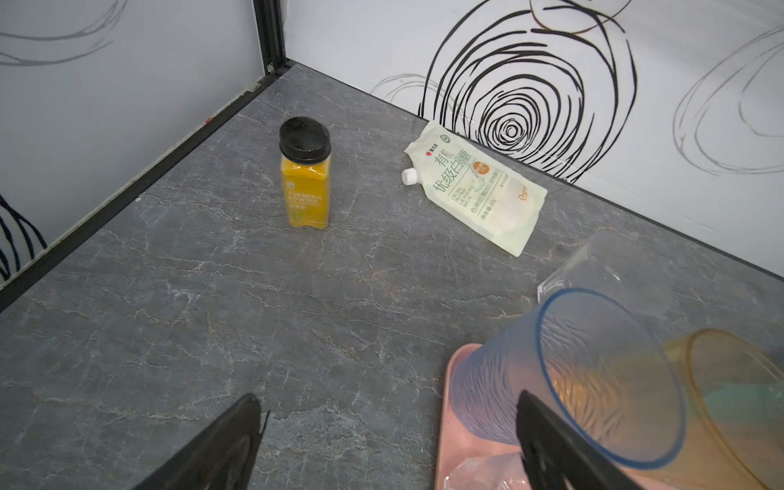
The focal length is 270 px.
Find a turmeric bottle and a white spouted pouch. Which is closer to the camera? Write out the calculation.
Turmeric bottle: at (306, 148), depth ≈ 22.8 cm
White spouted pouch: at (483, 192), depth ≈ 38.1 cm
Depths: 22.8 < 38.1
Closer: turmeric bottle
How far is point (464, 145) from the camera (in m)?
0.430
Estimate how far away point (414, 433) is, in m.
0.237
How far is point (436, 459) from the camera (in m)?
0.231
